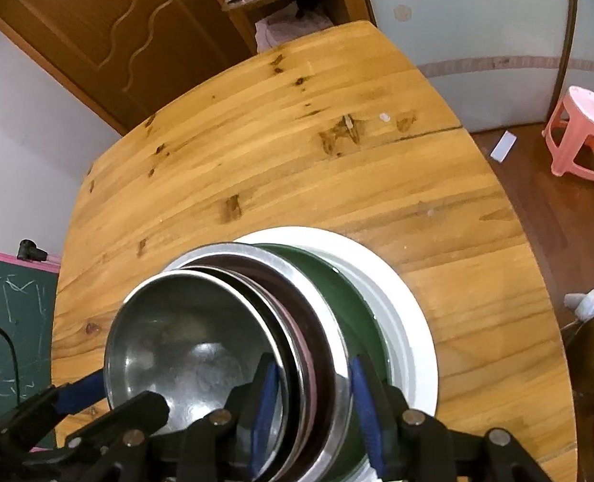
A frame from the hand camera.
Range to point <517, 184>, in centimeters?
The depth is 82.7 cm.
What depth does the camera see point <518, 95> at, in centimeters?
I'd say 77.6 cm.
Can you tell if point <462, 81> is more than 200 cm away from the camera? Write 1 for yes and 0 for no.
0
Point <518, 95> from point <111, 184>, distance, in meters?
That's roughly 1.286 m.
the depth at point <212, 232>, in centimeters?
Depth: 28.4 cm.
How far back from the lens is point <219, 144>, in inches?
I'd say 13.7 in.
